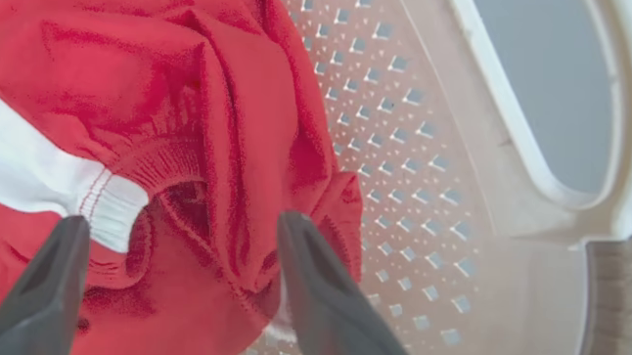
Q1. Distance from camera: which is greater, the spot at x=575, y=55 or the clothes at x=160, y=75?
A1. The spot at x=575, y=55 is farther.

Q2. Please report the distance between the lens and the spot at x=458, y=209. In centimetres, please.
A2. Estimated at 20.5 centimetres.

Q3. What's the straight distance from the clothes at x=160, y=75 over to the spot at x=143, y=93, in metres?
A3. Best guess: 0.008 metres.

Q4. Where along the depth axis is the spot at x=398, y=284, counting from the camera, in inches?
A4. The camera is 9.2 inches from the spot at x=398, y=284.

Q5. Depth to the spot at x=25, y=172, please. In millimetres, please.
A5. About 130 millimetres from the camera.

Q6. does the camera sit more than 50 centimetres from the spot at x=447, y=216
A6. No

